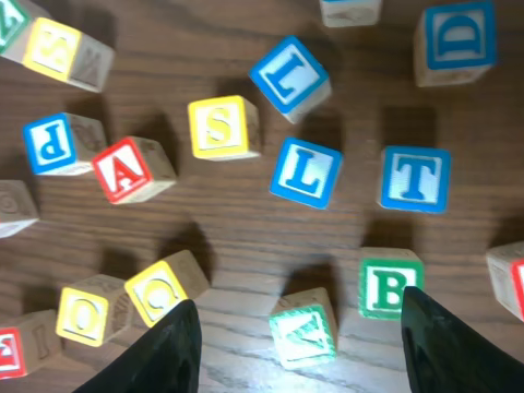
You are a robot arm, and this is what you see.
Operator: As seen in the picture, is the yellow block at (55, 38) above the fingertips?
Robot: yes
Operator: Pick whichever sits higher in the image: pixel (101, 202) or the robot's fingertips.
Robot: pixel (101, 202)
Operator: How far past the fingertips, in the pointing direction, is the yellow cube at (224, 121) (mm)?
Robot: 112
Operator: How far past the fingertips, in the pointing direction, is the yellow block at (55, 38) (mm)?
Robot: 145
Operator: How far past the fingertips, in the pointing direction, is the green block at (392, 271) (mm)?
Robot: 70
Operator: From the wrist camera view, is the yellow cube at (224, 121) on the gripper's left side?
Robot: yes
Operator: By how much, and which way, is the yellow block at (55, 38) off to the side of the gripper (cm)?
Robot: left: 13.4
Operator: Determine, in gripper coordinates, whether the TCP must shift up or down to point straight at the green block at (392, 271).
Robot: down
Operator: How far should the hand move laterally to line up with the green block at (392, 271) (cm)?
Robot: right: 5.0
